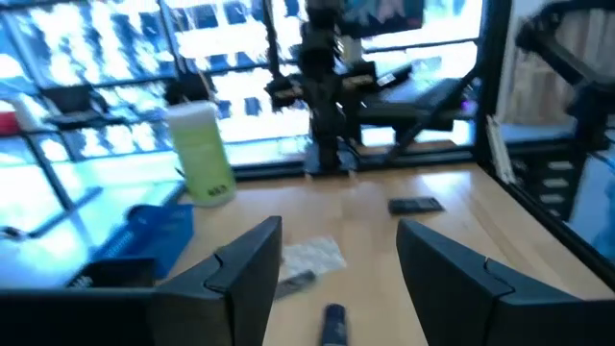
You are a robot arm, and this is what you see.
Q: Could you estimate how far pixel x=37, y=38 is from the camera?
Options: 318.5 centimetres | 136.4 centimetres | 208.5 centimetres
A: 318.5 centimetres
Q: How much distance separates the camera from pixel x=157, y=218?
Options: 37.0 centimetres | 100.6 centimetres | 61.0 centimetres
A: 61.0 centimetres
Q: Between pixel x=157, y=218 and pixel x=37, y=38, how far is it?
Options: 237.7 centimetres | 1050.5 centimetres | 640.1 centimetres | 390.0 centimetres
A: 390.0 centimetres
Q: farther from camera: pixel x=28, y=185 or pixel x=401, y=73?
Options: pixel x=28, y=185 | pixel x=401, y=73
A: pixel x=28, y=185
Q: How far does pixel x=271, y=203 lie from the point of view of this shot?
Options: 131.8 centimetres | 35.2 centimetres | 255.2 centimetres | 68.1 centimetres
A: 68.1 centimetres
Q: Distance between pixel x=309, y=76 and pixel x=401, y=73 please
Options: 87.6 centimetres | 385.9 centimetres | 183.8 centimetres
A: 87.6 centimetres
